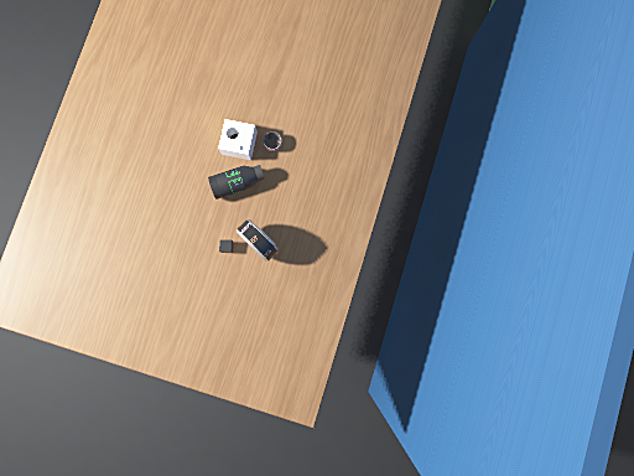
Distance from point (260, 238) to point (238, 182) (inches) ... 5
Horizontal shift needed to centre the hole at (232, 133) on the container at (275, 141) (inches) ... 3
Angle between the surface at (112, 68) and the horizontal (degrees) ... 0
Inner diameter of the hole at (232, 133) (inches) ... 1
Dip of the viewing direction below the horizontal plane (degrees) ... 83
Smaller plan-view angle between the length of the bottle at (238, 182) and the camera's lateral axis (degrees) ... 19
